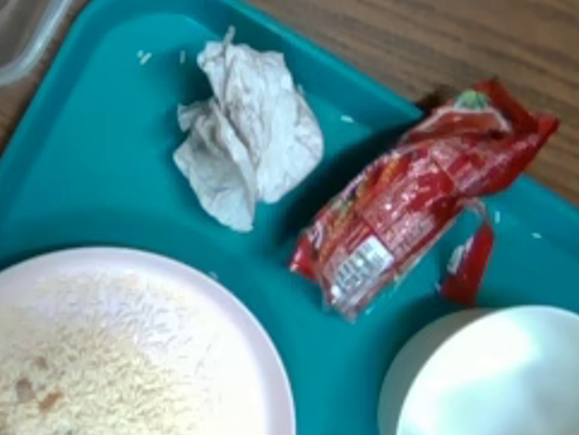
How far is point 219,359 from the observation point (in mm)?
368

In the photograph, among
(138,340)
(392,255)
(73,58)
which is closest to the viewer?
(73,58)

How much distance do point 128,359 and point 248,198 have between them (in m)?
0.094

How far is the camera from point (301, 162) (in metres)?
0.350

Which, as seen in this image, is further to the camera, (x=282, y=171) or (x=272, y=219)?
(x=272, y=219)

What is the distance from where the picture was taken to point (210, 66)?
31.4 centimetres

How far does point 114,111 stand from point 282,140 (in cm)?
7.7

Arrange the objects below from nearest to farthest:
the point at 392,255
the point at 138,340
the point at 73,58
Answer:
the point at 73,58, the point at 138,340, the point at 392,255

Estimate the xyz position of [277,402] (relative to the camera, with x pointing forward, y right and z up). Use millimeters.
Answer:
(371, -6, -88)

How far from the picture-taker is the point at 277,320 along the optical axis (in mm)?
384

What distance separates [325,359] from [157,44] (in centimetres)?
17.2

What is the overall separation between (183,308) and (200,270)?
0.83 inches

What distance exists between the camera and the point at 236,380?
371mm

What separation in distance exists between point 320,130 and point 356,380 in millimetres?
125

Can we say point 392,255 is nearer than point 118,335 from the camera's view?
No

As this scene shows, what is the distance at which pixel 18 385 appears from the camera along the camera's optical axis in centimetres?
33.9

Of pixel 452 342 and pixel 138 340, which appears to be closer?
pixel 138 340

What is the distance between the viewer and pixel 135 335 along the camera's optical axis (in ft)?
1.167

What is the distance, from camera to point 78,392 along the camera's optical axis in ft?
1.140

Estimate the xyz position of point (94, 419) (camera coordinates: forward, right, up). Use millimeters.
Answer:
(351, -90, -94)

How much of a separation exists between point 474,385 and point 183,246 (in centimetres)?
16.3

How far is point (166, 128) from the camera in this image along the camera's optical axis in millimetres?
358

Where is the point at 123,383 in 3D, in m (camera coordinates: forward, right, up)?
(0.355, -0.077, -0.077)
